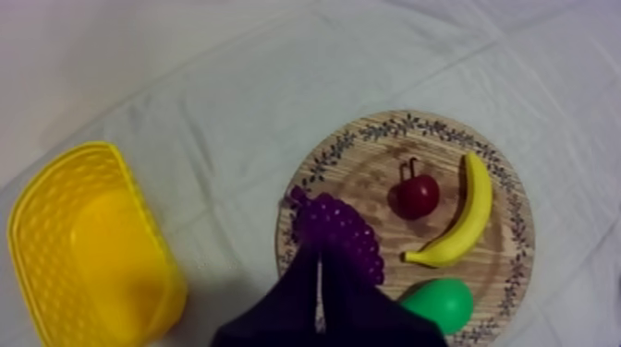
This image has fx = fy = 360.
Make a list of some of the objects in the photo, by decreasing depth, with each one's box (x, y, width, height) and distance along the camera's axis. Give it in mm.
round wooden plate: [276, 111, 258, 235], 437 mm
yellow plastic basket: [8, 142, 179, 205], 404 mm
red cherry: [396, 174, 44, 45], 384 mm
yellow banana: [404, 152, 89, 116], 377 mm
green plastic fruit: [401, 279, 73, 56], 335 mm

